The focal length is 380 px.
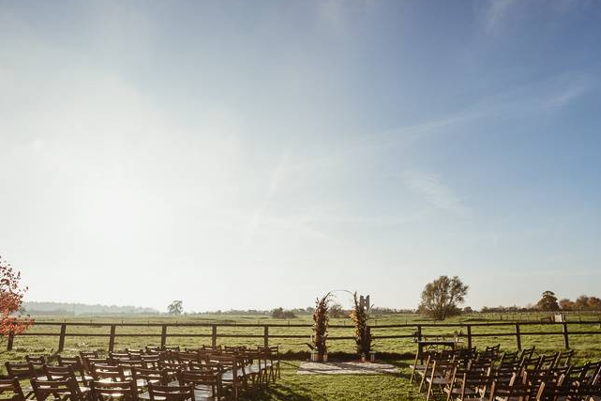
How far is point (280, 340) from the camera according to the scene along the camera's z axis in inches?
1102

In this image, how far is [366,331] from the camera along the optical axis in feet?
49.8

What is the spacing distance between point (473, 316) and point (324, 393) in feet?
158

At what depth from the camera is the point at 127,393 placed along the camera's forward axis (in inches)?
224

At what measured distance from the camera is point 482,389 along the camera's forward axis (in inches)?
245

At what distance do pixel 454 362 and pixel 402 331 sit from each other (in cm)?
2955

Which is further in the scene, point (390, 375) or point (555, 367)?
point (390, 375)

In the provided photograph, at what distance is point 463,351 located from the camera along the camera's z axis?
983 cm

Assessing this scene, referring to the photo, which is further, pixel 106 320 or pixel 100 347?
pixel 106 320

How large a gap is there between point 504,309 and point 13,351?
62.6 meters

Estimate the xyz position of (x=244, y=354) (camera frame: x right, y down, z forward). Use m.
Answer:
(-1.34, 3.99, 9.75)

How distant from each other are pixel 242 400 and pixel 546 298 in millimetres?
72793

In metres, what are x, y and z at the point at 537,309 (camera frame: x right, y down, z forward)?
(39.35, 18.18, 56.29)

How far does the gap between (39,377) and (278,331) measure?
31.8 metres

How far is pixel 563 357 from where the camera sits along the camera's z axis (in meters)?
11.6

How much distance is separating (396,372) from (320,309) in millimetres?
4690

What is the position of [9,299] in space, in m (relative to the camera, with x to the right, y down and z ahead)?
(-12.15, 4.41, 18.21)

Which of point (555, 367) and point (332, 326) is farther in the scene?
point (332, 326)

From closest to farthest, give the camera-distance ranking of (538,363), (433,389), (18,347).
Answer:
(538,363) < (433,389) < (18,347)

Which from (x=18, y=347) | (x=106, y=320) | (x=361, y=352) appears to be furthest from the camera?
(x=106, y=320)

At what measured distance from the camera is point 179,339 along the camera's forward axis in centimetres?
3395

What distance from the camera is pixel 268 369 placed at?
1187 cm

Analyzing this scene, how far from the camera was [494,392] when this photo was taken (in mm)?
5202
